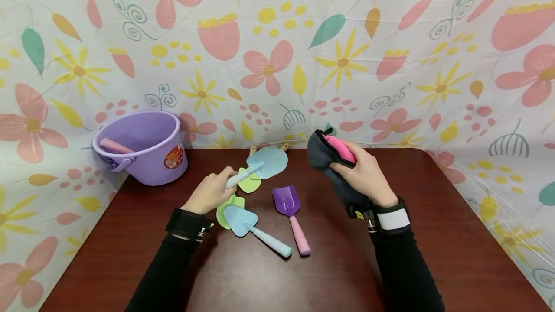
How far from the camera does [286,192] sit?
573mm

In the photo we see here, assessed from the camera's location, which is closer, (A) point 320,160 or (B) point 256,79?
(A) point 320,160

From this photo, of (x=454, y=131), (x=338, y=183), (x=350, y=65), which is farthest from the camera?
(x=454, y=131)

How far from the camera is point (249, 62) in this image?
484 millimetres

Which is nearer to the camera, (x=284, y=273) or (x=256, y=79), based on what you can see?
(x=284, y=273)

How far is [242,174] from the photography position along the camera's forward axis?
1.541ft

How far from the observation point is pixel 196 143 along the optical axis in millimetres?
723

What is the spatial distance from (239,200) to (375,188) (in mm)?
350

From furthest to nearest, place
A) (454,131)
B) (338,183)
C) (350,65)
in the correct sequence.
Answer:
(454,131), (350,65), (338,183)

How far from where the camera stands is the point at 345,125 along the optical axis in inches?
24.94

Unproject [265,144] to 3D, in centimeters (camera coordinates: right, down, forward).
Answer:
(-1.5, -4.7, 73.4)

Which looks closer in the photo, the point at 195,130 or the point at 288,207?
the point at 288,207

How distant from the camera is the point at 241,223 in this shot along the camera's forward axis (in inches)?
20.50

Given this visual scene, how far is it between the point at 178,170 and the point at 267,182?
273 millimetres

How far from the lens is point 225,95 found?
0.553m

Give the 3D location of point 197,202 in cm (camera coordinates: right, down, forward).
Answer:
(-14.6, 10.4, 41.5)

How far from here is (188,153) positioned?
737 millimetres

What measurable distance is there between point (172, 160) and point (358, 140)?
23.05 inches

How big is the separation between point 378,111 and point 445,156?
299 mm

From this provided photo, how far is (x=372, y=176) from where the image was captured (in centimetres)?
37.4

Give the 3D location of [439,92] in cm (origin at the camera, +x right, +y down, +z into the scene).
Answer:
(45.2, -18.8, 54.8)

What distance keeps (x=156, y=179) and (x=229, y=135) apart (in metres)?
0.261

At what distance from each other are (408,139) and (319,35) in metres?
0.511
